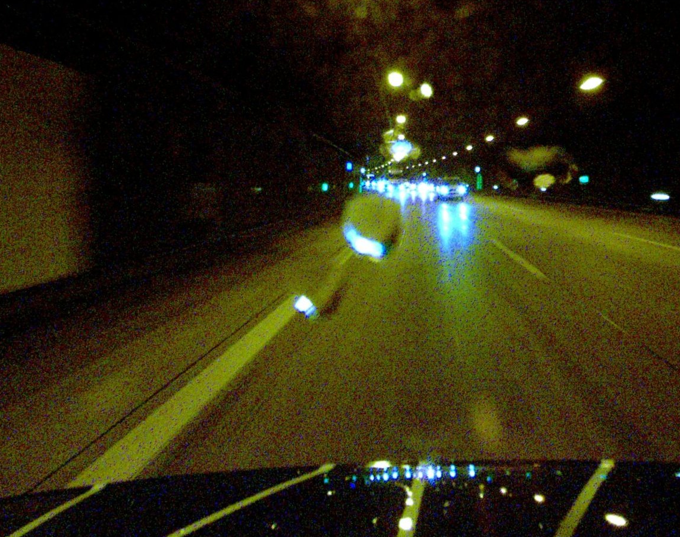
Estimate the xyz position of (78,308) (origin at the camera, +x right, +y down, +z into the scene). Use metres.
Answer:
(-3.45, 0.48, 8.26)

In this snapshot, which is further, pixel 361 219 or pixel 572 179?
pixel 572 179

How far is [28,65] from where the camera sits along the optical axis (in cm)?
798

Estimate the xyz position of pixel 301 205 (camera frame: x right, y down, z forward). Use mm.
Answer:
(-1571, -2994, 25821)

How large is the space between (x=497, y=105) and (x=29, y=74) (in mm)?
19276

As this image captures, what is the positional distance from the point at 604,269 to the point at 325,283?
4.92m

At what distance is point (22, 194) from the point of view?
8.10 meters

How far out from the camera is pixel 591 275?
8.57 meters

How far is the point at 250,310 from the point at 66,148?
3.95 meters

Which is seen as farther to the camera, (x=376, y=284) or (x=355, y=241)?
(x=355, y=241)

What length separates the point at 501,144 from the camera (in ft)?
159

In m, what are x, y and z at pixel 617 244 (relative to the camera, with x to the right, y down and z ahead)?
(6.58, -0.50, 11.90)

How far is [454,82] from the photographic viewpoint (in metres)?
17.7

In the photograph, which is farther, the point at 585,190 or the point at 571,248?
the point at 585,190

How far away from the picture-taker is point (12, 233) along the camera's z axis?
801cm

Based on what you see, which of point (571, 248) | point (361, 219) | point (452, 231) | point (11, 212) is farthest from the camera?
point (361, 219)

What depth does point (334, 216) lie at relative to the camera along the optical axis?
28545mm

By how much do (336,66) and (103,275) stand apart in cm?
887

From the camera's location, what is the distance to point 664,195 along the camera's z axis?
834 inches

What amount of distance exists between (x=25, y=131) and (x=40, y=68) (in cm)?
98

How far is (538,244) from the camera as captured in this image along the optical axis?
12.9 m

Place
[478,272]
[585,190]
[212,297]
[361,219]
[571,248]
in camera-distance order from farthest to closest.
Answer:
[585,190] > [361,219] > [571,248] > [478,272] > [212,297]

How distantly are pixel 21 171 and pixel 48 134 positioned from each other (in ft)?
2.54
